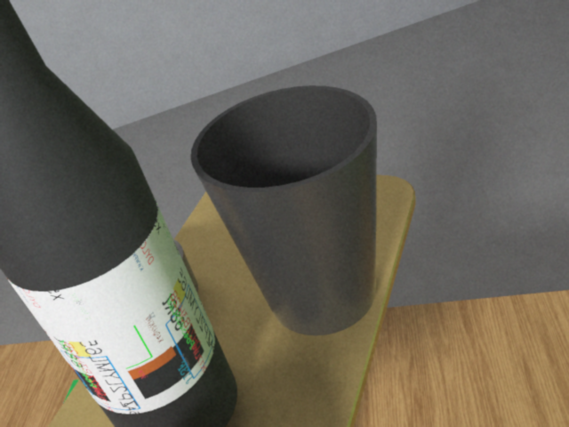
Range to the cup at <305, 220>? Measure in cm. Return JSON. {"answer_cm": 24.7}
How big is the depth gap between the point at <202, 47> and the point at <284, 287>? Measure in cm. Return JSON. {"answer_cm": 238.3}
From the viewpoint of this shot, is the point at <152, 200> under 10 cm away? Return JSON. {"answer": false}
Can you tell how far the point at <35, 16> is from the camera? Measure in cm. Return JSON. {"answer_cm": 238.4}
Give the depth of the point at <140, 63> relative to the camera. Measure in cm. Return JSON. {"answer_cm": 262.0}
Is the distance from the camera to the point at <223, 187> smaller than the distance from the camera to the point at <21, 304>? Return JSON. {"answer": true}
